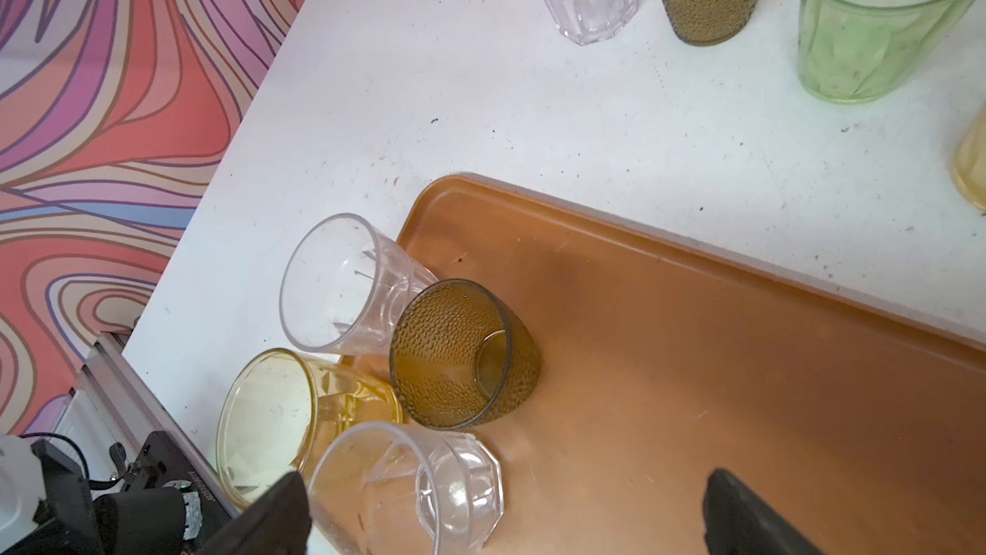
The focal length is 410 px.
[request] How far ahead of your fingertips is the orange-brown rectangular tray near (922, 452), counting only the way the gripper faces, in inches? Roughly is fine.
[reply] Roughly 3 inches ahead of the tips.
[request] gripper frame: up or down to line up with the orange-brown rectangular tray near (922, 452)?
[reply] Shift down.
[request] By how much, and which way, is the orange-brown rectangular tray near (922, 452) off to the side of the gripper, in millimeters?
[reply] Close to 195 millimeters to the right.
